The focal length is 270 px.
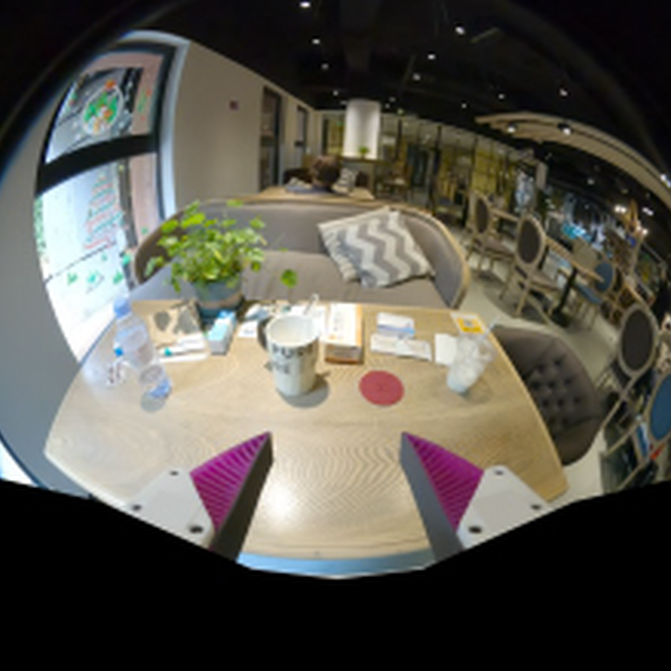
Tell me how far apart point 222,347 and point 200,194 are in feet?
6.488

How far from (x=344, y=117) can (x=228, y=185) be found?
13.526ft

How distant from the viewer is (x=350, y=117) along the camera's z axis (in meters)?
3.672

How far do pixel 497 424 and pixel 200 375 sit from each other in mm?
623

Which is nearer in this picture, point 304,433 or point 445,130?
point 304,433

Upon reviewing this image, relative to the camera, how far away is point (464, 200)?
5.113 meters

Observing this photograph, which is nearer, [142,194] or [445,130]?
[142,194]

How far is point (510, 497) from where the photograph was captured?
68 millimetres

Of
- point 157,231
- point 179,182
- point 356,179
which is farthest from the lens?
point 356,179

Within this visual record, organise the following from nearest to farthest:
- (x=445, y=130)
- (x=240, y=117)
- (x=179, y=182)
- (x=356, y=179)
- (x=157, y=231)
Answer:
(x=157, y=231) → (x=179, y=182) → (x=240, y=117) → (x=356, y=179) → (x=445, y=130)

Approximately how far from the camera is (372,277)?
4.224 feet

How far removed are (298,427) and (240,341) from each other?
26.9cm

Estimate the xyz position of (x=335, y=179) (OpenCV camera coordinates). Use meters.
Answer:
(-0.003, -1.041, 1.568)

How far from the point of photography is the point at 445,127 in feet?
13.573

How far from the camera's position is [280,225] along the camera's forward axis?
147.1cm

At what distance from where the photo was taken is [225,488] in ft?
0.284

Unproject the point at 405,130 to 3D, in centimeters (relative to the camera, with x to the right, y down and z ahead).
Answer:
(152.6, -449.9, 439.3)

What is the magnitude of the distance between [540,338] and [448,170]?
18.796 feet

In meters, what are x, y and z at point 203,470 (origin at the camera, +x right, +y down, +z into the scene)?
(-0.058, 0.059, 0.096)

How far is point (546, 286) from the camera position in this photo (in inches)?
73.04

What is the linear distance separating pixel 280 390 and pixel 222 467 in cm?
39.6

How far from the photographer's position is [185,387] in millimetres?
476

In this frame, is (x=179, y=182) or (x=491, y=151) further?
(x=491, y=151)
